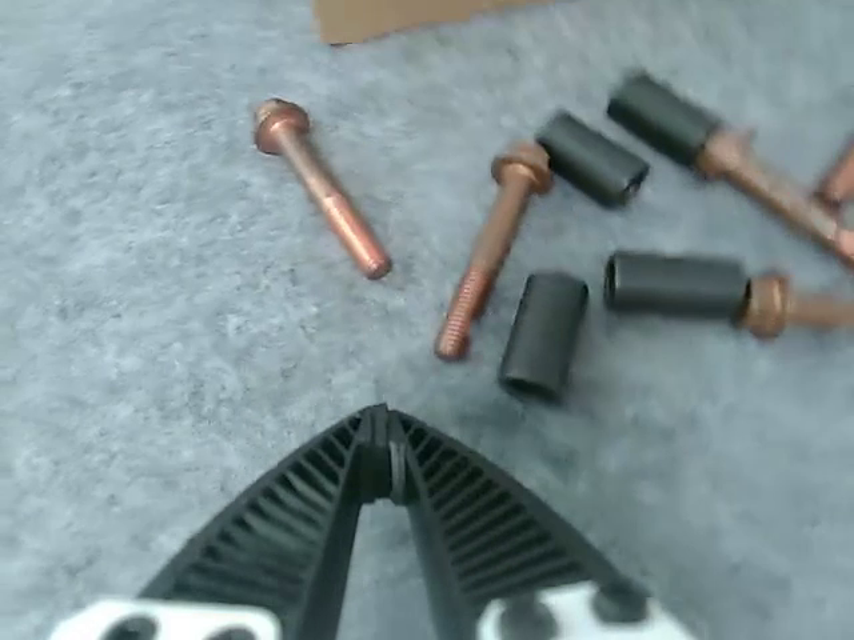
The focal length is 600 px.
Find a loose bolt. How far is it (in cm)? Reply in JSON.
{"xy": [486, 254], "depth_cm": 18.1}
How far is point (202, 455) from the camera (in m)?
0.169
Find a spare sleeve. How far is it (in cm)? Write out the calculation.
Position in the image: (543, 334)
Edge pixels: (527, 394), (562, 272)
Size in the image = √((562 − 527)² + (394 − 272)²) = 127 px
Real size ≈ 3.6 cm
Distance from the camera = focal length × real size ÷ size in the image = 600 × 3.6 ÷ 127 = 17.0 cm
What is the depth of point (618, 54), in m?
0.229
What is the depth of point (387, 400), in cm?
17.2
